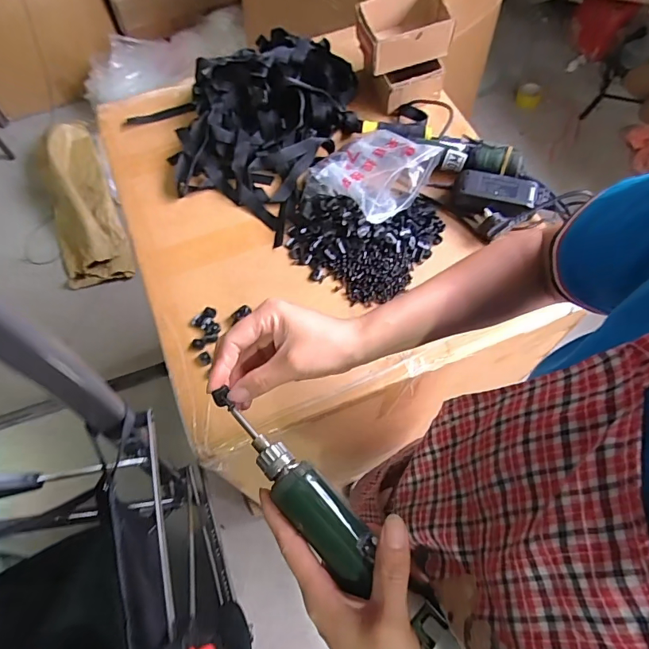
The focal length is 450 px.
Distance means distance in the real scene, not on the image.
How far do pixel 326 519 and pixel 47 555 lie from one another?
0.327 m

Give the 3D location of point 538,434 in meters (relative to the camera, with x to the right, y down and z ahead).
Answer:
(0.117, 0.061, 0.244)

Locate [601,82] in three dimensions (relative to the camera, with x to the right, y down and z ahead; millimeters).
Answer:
(1223, -1053, 2143)

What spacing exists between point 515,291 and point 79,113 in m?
2.284

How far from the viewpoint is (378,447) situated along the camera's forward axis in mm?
835

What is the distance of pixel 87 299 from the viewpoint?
64.50 inches

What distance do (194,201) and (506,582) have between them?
69.0 cm

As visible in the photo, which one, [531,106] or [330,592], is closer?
[330,592]

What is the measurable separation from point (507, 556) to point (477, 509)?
0.142 ft

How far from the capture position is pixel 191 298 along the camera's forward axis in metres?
0.660

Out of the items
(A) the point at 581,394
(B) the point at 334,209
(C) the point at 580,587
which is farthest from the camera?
(B) the point at 334,209

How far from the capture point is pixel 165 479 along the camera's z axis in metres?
0.520

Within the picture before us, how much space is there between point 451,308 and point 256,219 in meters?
0.421

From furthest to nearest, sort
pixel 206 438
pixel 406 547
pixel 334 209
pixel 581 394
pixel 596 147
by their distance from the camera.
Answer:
pixel 596 147 → pixel 334 209 → pixel 206 438 → pixel 406 547 → pixel 581 394

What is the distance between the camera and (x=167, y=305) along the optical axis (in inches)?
25.71

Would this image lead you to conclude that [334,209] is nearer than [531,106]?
Yes

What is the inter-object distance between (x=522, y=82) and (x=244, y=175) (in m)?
1.875

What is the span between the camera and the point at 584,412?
23.0cm

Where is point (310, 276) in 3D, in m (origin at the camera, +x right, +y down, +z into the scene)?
(-0.022, -0.067, 0.689)

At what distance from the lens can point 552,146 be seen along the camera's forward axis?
200.3 centimetres

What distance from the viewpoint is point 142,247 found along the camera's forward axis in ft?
2.268

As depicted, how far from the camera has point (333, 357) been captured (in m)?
0.359
